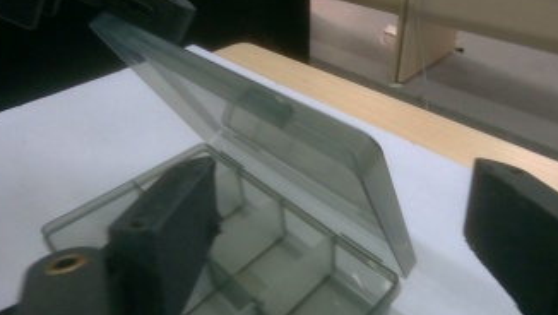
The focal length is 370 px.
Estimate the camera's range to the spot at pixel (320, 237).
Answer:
24.5 cm
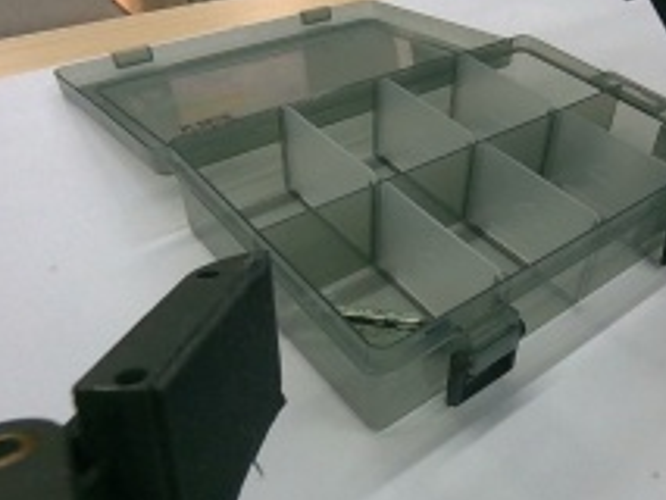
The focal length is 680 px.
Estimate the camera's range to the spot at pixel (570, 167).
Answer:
28.5 cm
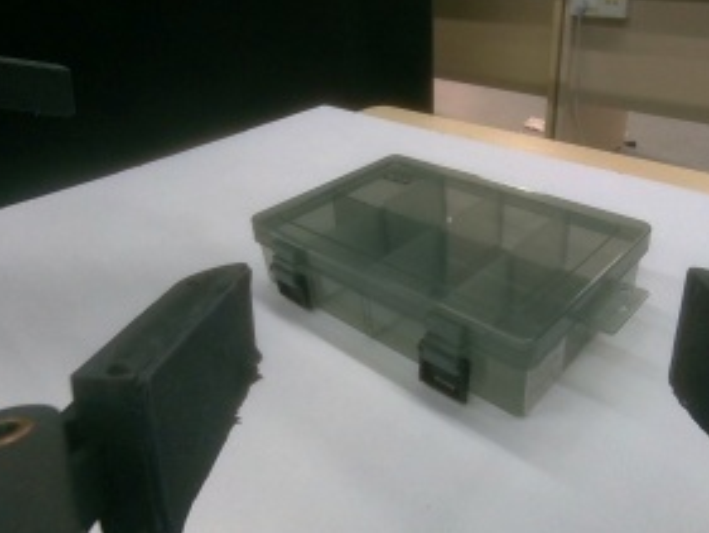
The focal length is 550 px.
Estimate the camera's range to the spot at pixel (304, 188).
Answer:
49.2 cm
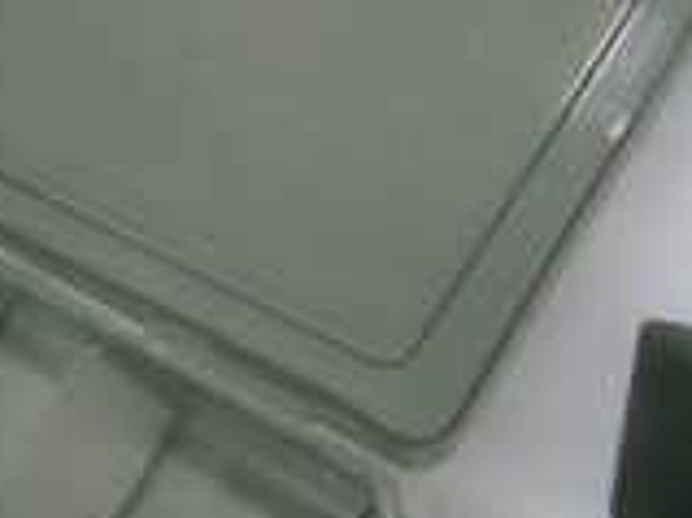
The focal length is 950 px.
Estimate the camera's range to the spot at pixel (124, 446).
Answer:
16.3 cm
